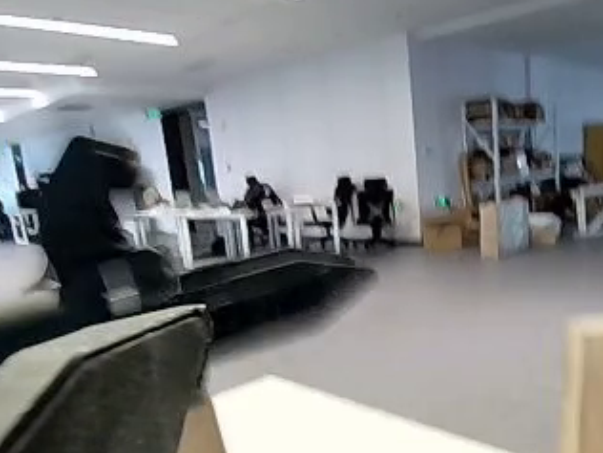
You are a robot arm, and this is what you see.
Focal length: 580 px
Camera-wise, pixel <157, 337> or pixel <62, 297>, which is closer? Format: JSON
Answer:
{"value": "pixel <157, 337>"}
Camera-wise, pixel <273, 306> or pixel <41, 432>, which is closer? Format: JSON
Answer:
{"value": "pixel <41, 432>"}
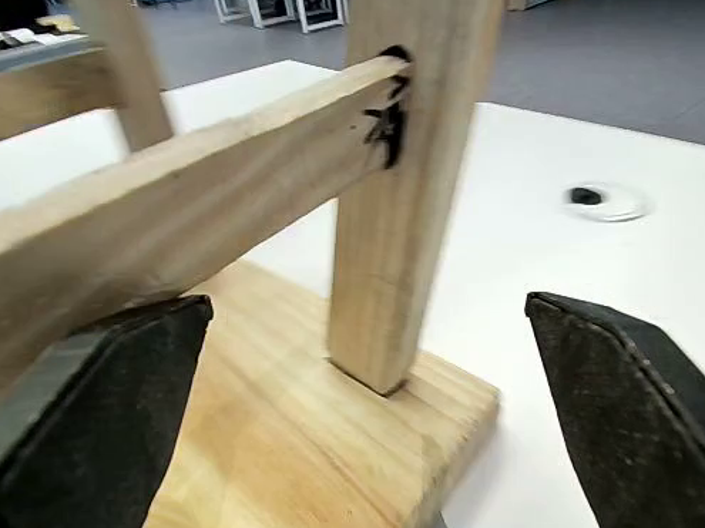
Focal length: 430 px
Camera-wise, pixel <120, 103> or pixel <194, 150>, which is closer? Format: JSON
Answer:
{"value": "pixel <194, 150>"}
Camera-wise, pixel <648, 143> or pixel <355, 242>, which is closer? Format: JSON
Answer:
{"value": "pixel <355, 242>"}
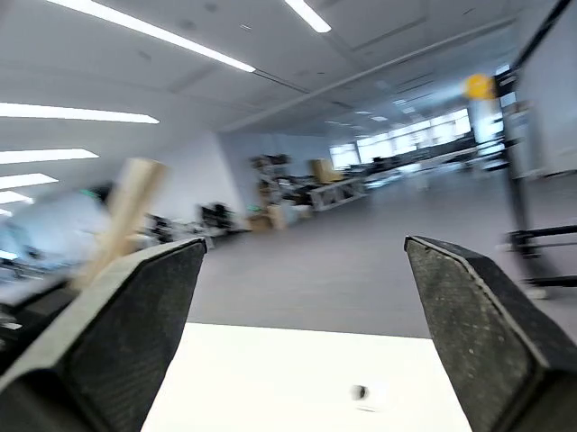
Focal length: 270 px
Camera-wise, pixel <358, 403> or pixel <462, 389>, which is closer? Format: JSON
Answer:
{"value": "pixel <462, 389>"}
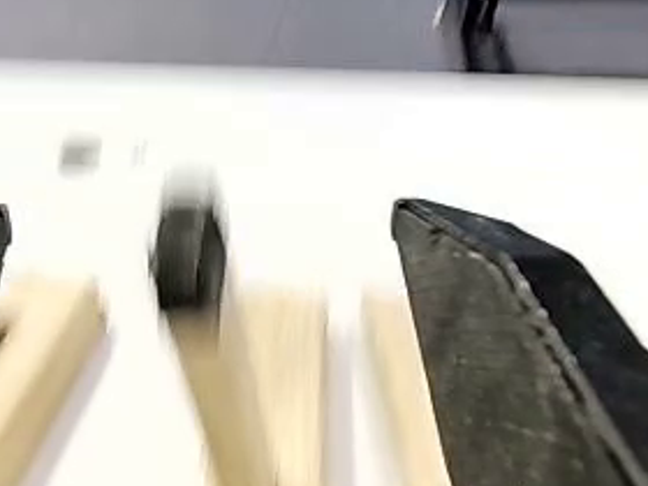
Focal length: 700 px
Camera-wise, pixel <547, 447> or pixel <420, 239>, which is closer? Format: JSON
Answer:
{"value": "pixel <547, 447>"}
